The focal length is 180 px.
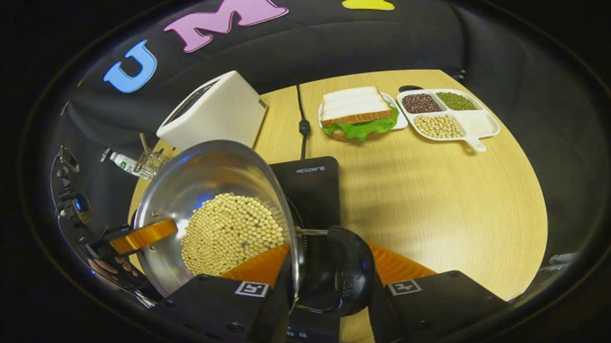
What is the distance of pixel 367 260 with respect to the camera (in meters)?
0.089

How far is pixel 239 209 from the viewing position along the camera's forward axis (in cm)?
20.7

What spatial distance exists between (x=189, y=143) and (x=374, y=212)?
11.89 inches

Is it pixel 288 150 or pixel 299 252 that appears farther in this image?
pixel 288 150

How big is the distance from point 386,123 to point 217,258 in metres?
0.301

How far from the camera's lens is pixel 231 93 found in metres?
0.252

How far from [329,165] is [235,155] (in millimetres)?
106

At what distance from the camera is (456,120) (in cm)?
18.4

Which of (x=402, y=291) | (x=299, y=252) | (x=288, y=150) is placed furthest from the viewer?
(x=288, y=150)

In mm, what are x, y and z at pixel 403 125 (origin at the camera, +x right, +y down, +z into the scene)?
(140, -80, 222)

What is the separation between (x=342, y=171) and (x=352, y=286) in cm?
16.4

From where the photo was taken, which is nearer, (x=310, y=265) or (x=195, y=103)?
(x=310, y=265)

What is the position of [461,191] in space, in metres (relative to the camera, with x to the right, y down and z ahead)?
(0.183, 0.022, 0.145)

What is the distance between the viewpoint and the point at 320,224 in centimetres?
16.4

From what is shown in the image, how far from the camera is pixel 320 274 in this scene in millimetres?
132

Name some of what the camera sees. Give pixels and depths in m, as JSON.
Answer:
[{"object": "steel pot", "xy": [207, 172], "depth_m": 0.216}, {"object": "white toaster", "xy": [213, 111], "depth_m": 0.224}, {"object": "wooden table", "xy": [448, 205], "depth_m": 0.145}, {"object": "black induction cooktop", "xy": [313, 185], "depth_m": 0.192}, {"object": "sandwich plate", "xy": [357, 113], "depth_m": 0.217}]

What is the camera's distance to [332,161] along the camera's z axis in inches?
7.92

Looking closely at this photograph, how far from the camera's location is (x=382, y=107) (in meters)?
0.208
